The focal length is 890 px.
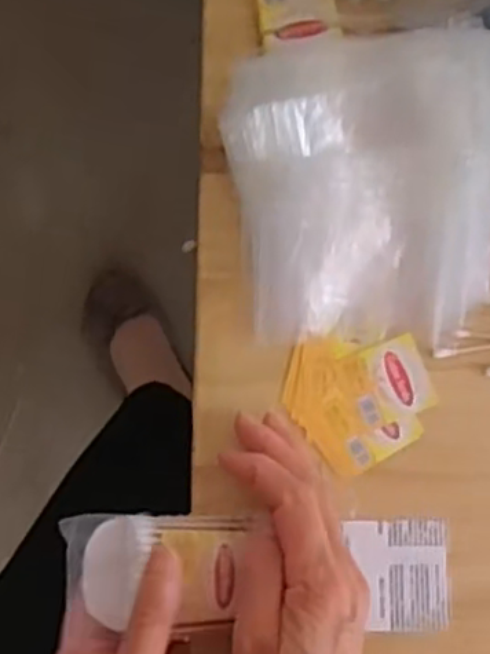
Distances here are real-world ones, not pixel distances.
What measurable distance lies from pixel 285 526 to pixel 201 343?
0.113 m

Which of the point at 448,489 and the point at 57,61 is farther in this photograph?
the point at 57,61

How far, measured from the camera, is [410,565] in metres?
0.425

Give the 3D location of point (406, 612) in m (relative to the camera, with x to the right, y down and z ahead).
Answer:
(0.079, 0.138, 0.421)

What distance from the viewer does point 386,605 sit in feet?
1.381

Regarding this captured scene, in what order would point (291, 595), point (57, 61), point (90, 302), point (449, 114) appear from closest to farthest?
point (291, 595) → point (449, 114) → point (90, 302) → point (57, 61)

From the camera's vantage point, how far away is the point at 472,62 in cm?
42.4

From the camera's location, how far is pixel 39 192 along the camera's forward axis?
963 millimetres

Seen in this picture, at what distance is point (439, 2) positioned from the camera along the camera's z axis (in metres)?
0.486

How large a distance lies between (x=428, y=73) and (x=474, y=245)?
84 millimetres

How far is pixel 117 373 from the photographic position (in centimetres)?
90.6

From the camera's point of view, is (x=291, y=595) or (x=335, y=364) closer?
(x=291, y=595)

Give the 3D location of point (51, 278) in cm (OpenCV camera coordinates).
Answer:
(-20.0, -4.9, 93.9)

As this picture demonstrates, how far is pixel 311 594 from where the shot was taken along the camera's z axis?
0.359m

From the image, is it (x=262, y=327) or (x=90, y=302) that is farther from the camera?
(x=90, y=302)

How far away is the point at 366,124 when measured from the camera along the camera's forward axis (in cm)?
43.4

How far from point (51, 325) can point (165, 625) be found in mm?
615

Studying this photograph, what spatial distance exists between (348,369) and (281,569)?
0.379ft

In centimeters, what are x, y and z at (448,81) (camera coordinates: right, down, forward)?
(9.6, -11.5, 42.6)

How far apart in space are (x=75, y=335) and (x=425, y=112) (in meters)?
0.603

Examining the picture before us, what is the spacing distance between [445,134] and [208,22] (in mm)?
146

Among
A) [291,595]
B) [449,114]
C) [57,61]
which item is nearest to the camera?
[291,595]

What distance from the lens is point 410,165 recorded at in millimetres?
432
